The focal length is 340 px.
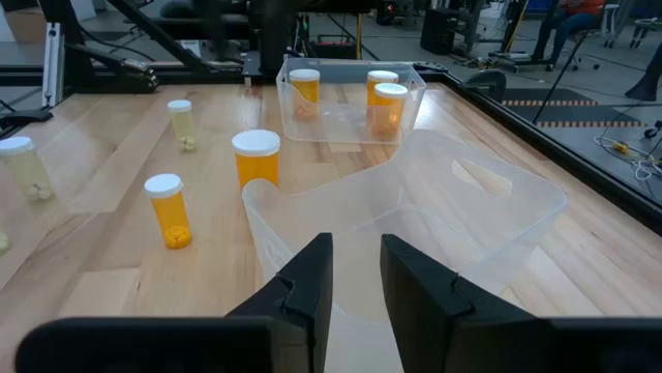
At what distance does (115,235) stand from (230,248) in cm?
10.6

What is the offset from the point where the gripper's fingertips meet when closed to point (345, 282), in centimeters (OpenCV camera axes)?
(0.4, 5.6, 15.8)

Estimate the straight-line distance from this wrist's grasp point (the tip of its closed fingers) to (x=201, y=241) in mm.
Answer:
227

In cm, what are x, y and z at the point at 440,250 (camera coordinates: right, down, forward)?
(10.2, 5.6, 30.3)

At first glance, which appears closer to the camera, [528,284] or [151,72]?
[528,284]

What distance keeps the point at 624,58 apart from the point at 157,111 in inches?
245.56

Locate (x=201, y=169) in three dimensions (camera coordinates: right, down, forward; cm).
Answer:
(-15.2, -2.3, 40.4)

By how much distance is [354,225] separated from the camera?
0.33 m

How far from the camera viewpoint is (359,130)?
1.550ft

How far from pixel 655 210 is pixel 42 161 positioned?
68.8 centimetres

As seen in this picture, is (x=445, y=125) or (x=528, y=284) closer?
(x=528, y=284)

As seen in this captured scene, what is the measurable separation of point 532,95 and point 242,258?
14.113ft

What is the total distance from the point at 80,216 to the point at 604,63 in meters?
6.16

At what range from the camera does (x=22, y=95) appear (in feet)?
1.87

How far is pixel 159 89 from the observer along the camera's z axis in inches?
25.22

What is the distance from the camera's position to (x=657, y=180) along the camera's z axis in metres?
2.50

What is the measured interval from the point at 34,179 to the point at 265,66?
1.479 ft

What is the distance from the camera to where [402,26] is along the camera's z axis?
16.580 feet

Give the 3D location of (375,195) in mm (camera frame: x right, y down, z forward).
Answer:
(50, 7, 348)

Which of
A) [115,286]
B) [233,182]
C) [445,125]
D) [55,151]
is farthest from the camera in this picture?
[445,125]

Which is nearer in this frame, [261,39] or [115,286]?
[115,286]

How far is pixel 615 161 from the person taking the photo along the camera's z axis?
107.95 inches

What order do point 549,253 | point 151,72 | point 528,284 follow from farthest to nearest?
point 151,72
point 549,253
point 528,284

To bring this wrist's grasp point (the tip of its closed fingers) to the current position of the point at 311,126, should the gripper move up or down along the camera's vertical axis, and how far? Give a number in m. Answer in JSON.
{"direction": "up", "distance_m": 0.105}

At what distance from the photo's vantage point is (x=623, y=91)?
3.79 m

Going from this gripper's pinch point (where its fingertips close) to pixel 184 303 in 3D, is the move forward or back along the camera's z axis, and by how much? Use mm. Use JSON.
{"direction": "forward", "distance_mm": 135}

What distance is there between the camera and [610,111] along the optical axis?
11.838ft
